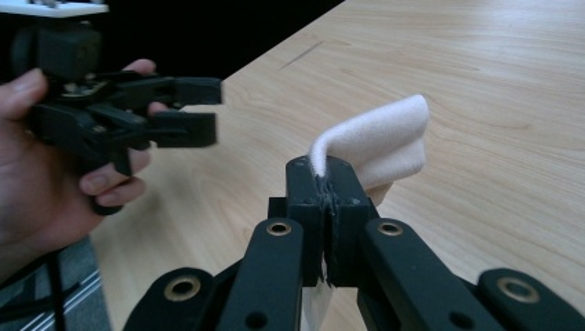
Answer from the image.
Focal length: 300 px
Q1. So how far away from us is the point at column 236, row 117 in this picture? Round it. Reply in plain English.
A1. Its depth is about 39 cm.

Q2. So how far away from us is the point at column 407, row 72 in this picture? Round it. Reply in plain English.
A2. Its depth is about 34 cm.

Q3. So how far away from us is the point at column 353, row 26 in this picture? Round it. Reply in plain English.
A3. Its depth is about 47 cm.

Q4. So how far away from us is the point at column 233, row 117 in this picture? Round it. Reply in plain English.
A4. Its depth is about 39 cm.

